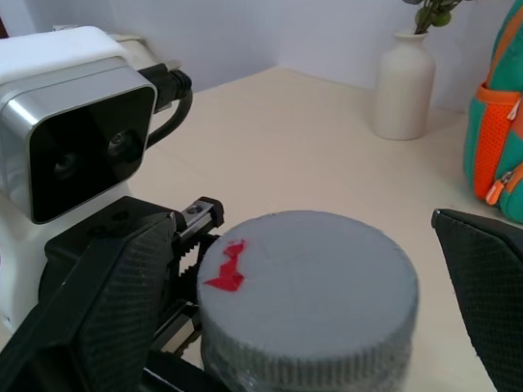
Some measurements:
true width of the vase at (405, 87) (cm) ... 7.3
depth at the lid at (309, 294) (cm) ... 7.6
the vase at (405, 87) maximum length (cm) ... 13.8
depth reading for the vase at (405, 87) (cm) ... 49.6
